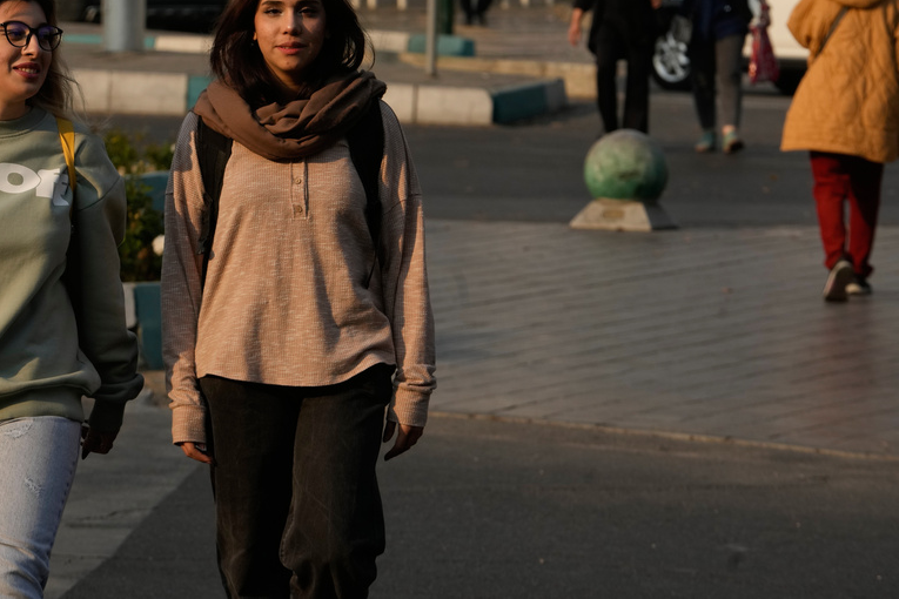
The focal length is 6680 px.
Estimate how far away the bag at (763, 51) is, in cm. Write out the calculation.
Edges: (761, 24), (761, 82)
Physical span ≈ 36.0 cm
Span in pixels = 82 - 24 = 58 px
Depth = focal length · physical span / span in pixels = 6680 · 36.0 / 58 = 4146.2 cm
